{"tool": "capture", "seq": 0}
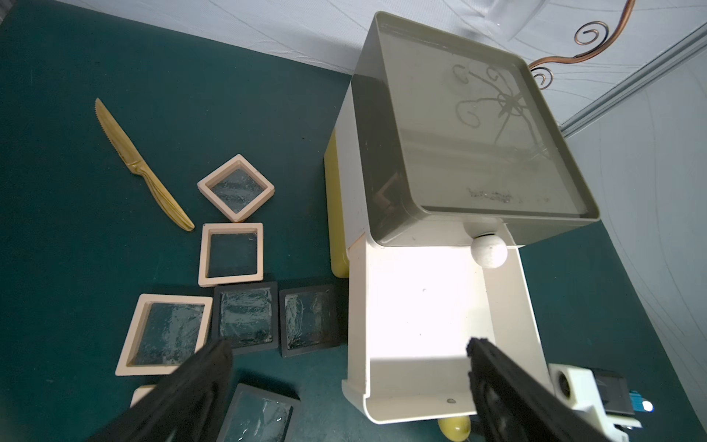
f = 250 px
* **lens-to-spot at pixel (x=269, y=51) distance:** 0.47 m
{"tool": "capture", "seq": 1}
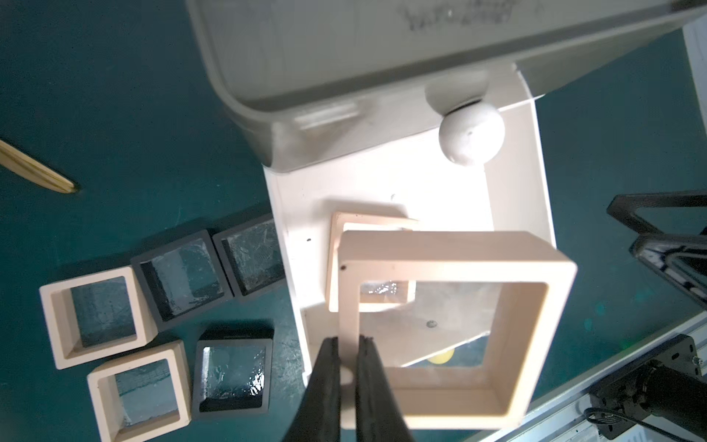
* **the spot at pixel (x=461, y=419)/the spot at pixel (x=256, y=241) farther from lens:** the spot at pixel (x=256, y=241)
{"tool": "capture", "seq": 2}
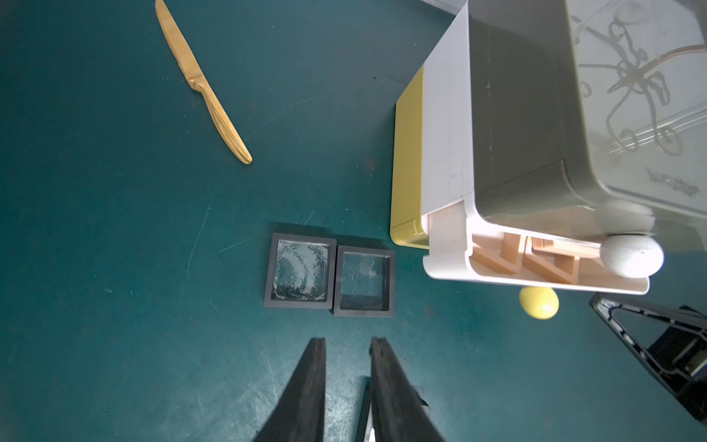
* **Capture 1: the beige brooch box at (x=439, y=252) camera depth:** 0.08 m
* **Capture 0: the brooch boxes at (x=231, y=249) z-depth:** 0.31 m
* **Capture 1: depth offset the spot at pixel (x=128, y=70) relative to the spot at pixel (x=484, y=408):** 0.14 m
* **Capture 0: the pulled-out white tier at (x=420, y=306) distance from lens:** 0.28 m
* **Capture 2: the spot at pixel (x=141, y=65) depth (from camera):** 0.27 m
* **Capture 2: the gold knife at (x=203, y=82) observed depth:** 0.28 m
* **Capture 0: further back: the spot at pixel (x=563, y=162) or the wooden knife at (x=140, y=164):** the wooden knife at (x=140, y=164)
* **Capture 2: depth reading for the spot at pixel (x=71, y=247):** 0.22 m
